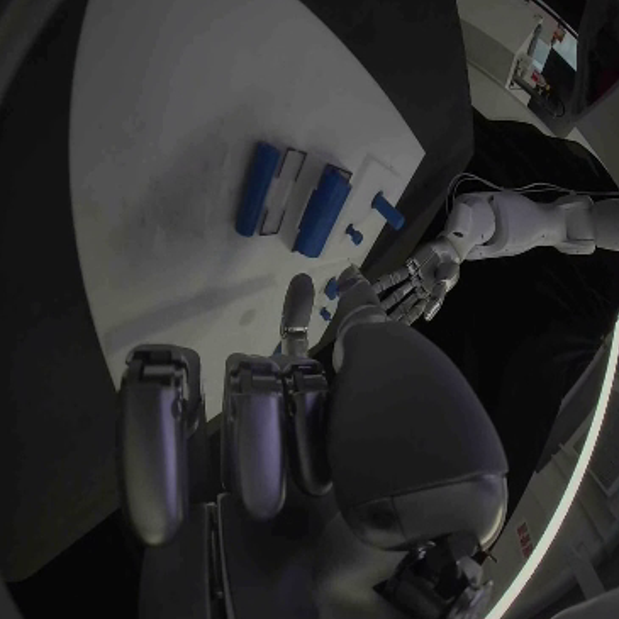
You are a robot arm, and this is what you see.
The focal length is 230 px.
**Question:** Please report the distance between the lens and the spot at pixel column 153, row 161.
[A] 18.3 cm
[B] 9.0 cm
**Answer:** B

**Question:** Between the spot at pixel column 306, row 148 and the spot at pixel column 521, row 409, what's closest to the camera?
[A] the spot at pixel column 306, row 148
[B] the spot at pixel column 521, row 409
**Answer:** A

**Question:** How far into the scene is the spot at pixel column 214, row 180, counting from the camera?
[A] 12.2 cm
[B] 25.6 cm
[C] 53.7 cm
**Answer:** A

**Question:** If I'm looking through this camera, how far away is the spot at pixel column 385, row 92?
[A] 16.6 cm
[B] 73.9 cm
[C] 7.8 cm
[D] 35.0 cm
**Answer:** A

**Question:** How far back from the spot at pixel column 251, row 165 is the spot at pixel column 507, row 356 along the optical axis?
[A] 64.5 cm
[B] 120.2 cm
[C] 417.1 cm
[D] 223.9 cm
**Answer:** A

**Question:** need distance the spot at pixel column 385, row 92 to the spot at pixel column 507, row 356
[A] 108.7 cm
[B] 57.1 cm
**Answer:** A

